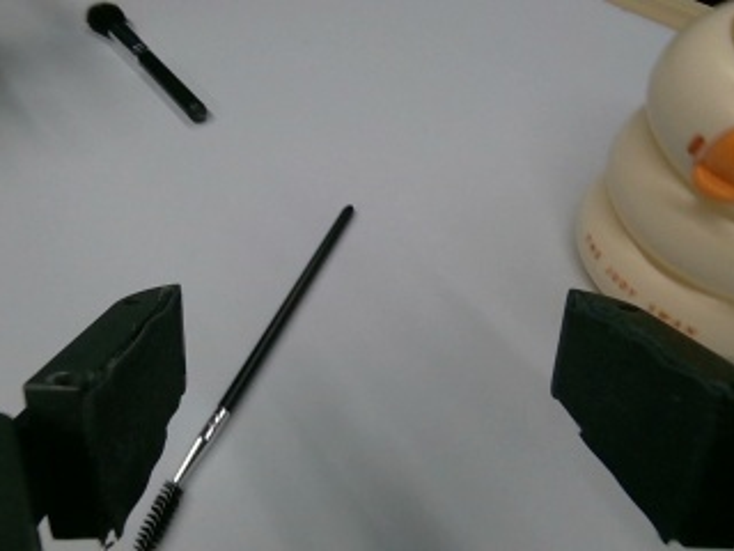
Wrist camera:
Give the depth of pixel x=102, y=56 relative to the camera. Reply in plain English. The camera is 32.6 centimetres from pixel x=102, y=56.
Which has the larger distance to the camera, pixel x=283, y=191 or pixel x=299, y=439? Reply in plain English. Pixel x=283, y=191, I'd say.
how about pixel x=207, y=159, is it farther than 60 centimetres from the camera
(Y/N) N
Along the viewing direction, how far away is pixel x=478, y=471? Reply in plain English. Pixel x=478, y=471 sits about 17.4 centimetres away.
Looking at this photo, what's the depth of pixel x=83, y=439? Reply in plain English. About 6.0 centimetres from the camera.
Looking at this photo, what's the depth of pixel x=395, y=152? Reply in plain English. About 27.1 centimetres from the camera.
